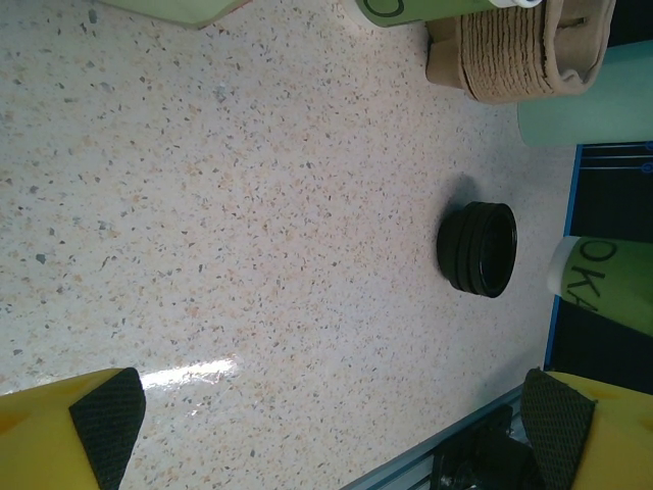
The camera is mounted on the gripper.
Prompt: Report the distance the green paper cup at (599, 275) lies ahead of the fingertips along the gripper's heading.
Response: I'd say 0.234 metres.

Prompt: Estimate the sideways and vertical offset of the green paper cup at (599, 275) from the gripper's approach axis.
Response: The gripper should go 0.235 metres right and 0.109 metres down.

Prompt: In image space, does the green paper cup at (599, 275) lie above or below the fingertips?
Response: In the shot, the green paper cup at (599, 275) is above the fingertips.

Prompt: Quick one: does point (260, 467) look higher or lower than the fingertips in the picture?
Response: Point (260, 467) is lower in the picture.

